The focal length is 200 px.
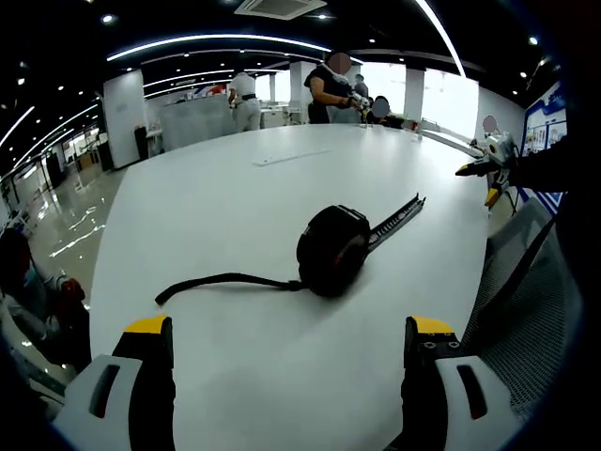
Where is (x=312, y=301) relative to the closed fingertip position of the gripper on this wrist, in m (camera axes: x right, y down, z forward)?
(0.015, 0.023, 0.098)

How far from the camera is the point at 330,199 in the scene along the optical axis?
1.317 feet

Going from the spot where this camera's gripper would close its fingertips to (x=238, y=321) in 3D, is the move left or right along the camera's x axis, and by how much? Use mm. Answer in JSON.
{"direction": "left", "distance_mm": 64}

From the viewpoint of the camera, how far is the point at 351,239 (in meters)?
0.187

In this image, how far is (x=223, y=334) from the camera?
17.5 cm

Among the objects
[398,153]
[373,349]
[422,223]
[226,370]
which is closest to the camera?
[226,370]

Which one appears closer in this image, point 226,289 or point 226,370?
point 226,370

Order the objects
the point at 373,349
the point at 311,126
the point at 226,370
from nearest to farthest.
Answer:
the point at 226,370, the point at 373,349, the point at 311,126

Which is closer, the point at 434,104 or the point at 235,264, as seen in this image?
the point at 235,264

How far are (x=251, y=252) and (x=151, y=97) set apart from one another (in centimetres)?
684.3

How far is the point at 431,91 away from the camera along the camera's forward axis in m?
3.379

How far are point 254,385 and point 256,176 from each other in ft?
1.515

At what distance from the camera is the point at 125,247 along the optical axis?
27.4 cm

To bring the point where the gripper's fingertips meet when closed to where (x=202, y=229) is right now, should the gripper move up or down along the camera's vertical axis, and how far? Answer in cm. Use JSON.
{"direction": "up", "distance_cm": 5.7}

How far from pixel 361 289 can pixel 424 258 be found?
133 mm

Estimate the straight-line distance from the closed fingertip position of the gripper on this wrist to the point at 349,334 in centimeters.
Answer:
9.9

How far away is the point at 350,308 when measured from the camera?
8.14 inches

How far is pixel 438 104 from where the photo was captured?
11.289 ft

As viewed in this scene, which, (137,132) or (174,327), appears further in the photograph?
(137,132)

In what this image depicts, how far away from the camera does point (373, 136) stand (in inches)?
42.76

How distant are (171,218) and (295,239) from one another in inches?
10.14

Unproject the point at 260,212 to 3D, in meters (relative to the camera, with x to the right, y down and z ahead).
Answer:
(-0.065, -0.029, 0.358)

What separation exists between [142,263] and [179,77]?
662.4cm

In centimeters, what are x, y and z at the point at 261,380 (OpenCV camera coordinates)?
(-3.2, 14.0, 14.3)

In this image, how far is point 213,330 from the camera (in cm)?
17.8

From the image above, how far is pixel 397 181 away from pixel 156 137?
317.8cm

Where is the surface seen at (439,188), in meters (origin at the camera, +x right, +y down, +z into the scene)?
(0.450, -0.127, 0.498)
